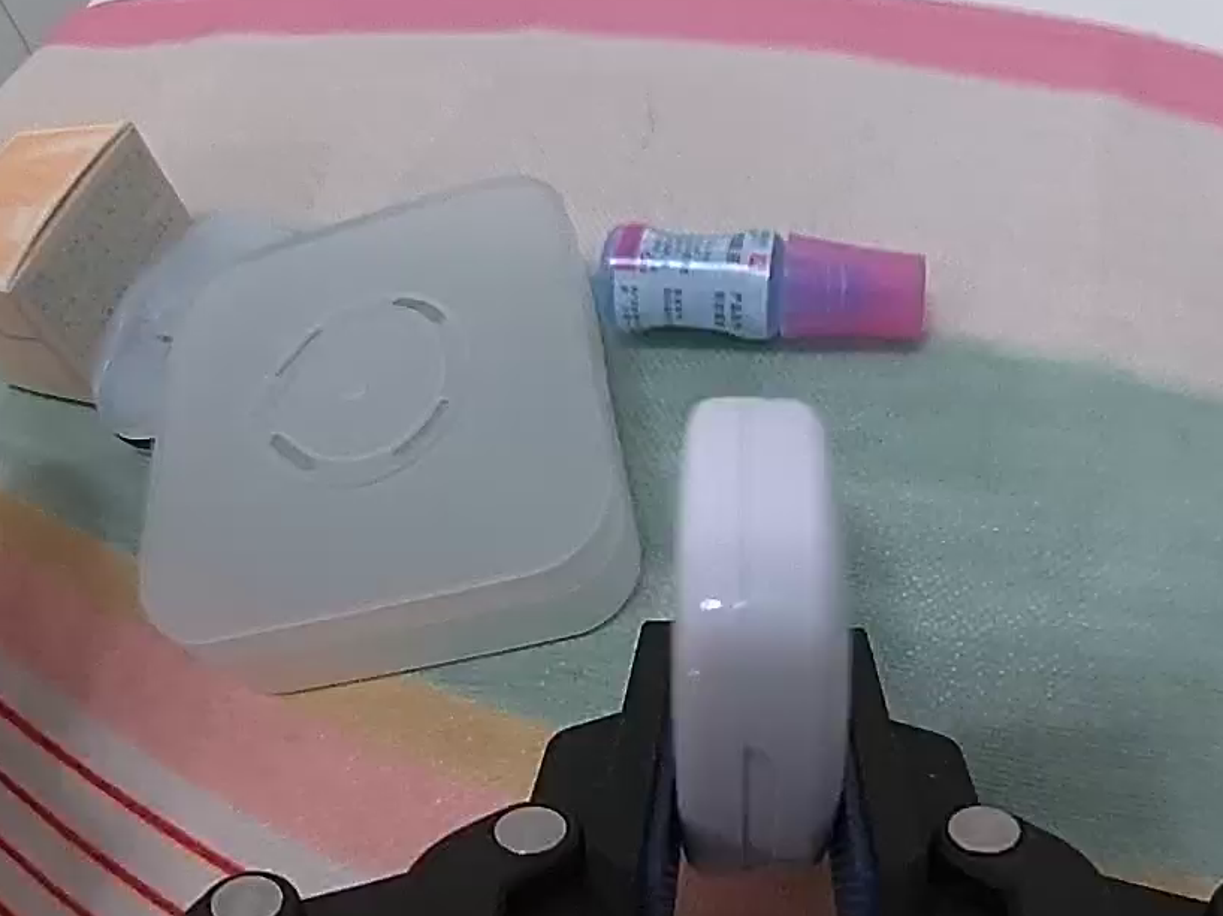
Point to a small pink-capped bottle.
(760, 287)
